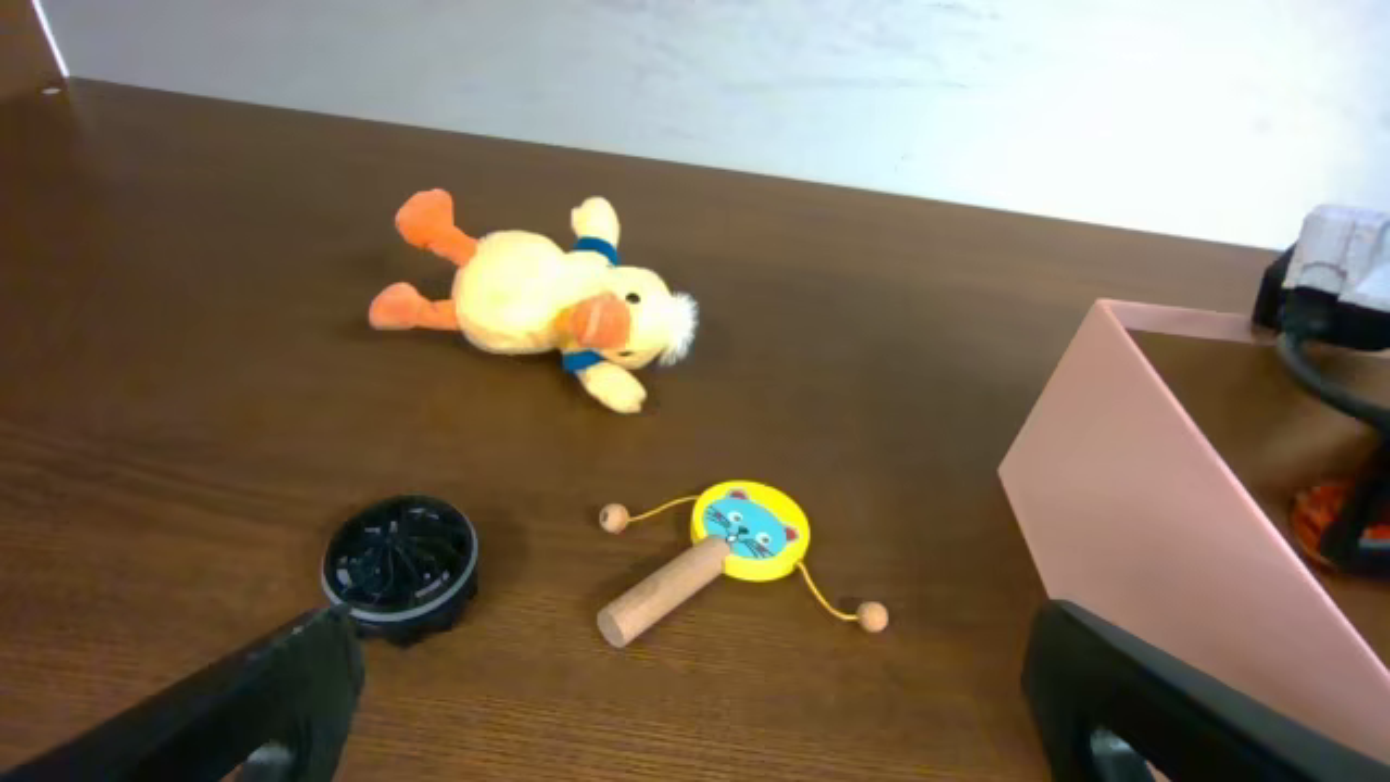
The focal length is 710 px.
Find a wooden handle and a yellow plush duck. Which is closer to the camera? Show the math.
Wooden handle: pixel (648, 600), depth ≈ 25.1 cm
Yellow plush duck: pixel (544, 300), depth ≈ 33.7 cm
Depths: 25.1 < 33.7
Closer: wooden handle
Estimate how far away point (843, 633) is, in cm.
26.9
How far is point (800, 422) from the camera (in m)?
0.360
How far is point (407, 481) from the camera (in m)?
0.298
